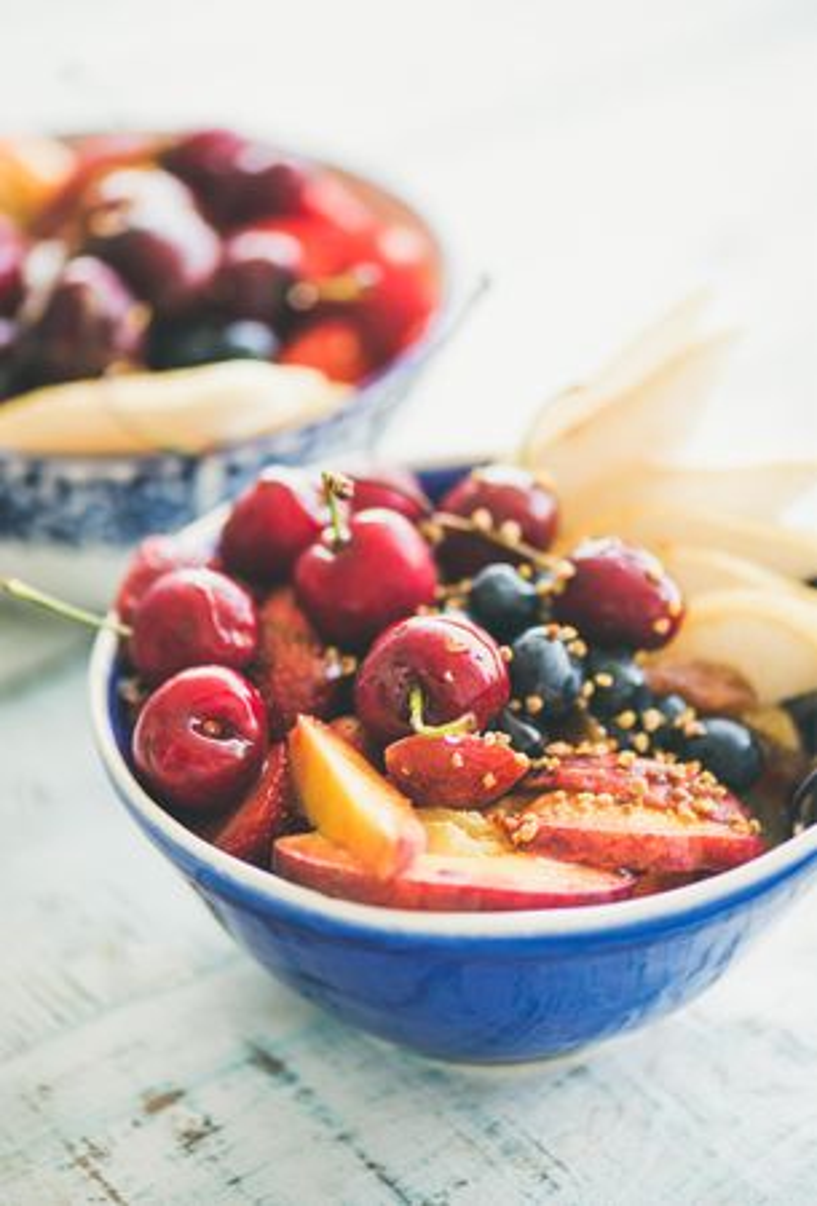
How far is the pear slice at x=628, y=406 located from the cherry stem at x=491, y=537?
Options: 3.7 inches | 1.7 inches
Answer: 1.7 inches
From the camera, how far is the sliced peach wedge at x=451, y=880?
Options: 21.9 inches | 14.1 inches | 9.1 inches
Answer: 14.1 inches
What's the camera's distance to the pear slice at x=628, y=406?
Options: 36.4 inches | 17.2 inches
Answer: 17.2 inches
